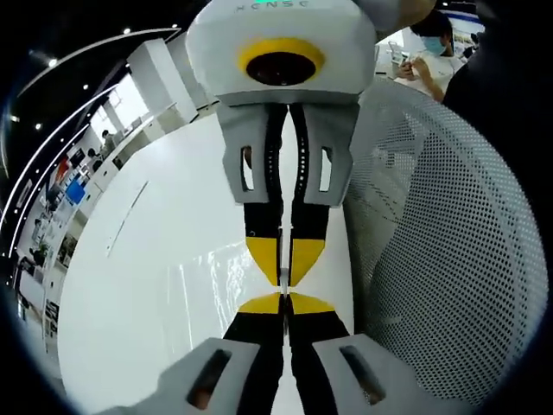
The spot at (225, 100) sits 3.2 in from the camera.
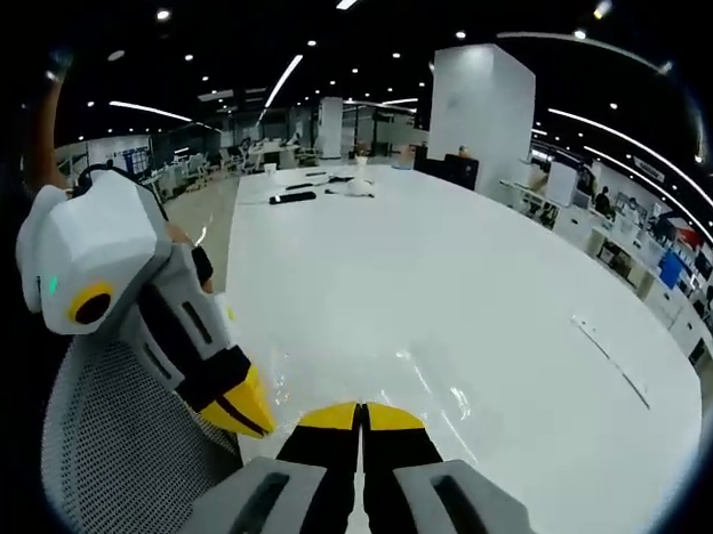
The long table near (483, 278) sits 17.3 in from the camera.
